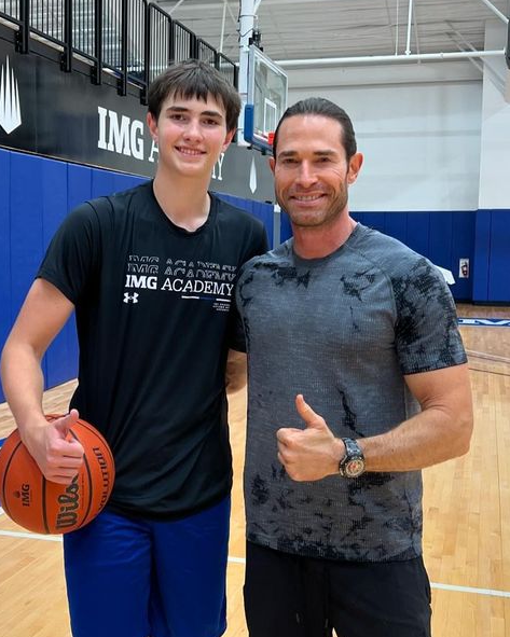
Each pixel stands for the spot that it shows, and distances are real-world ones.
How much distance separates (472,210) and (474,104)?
8.28 feet

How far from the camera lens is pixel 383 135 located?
20414mm

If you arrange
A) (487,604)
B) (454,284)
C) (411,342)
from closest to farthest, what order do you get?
(411,342) < (487,604) < (454,284)

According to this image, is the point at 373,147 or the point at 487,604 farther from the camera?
the point at 373,147

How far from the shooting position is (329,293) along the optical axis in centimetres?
162

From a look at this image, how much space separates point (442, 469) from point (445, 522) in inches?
42.9

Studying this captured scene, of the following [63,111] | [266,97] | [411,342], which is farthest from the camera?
[266,97]

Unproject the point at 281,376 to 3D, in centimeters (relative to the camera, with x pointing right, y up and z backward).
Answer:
(5, -12, -165)

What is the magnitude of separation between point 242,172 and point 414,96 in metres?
8.01

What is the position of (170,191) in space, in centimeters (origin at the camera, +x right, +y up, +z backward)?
(-19, 28, -181)

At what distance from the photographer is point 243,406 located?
789 cm

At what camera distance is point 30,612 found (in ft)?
11.0

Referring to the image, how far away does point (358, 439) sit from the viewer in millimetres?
1529

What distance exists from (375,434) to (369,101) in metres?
19.8

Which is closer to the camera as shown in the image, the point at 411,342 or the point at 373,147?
the point at 411,342

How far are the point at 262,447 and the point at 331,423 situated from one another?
18 centimetres

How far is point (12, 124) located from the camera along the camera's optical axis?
23.8ft

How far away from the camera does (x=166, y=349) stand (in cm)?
176

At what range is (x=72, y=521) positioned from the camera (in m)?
1.67

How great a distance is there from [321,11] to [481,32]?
3950mm

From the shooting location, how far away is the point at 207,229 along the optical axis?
6.02 feet

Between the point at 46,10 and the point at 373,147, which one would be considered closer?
the point at 46,10

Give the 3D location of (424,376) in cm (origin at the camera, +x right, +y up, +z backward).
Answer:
(32, -11, -155)
